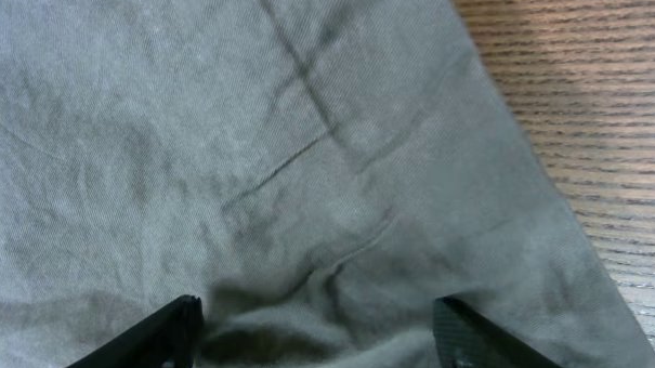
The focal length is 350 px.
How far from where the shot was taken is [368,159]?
0.299 feet

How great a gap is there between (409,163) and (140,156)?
0.087 meters

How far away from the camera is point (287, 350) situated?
111 mm

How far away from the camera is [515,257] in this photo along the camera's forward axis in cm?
8.8

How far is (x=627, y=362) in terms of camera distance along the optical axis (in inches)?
3.48

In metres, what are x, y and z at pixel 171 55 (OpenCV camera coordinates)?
(-0.045, -0.037, 0.099)

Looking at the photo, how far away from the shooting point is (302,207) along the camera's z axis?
0.099 m

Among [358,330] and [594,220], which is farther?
[358,330]

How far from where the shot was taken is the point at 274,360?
0.367 ft

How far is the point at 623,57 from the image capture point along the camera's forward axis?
0.228 ft

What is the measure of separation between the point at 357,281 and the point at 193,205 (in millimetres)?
57

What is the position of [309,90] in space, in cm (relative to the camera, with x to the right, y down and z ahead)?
(-0.5, -2.4, 9.0)

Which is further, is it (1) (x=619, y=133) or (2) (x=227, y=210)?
(2) (x=227, y=210)

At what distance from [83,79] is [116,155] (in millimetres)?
26

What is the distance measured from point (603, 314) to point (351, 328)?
0.064 metres

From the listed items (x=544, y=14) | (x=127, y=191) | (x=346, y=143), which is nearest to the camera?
(x=544, y=14)

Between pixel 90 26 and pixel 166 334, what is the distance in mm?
94

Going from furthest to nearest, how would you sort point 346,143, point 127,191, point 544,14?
point 127,191
point 346,143
point 544,14

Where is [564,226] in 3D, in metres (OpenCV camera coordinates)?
(0.055, 0.010, 0.082)

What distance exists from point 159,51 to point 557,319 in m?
0.130

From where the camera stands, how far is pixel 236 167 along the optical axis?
0.341ft

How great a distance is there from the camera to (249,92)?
0.095 m
